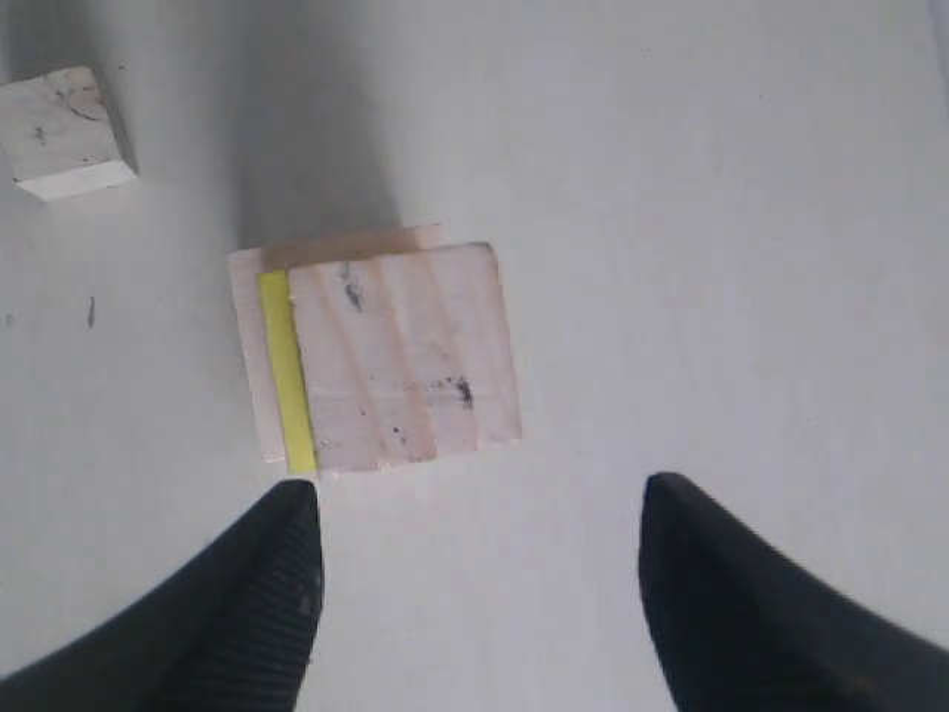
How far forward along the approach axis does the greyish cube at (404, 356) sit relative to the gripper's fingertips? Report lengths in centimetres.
6.4 cm

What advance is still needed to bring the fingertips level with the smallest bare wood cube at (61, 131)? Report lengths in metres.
0.217 m

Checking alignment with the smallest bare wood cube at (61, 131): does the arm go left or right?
left

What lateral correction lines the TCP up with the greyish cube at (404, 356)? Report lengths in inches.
left 0.7 in

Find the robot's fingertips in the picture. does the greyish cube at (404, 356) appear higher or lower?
higher

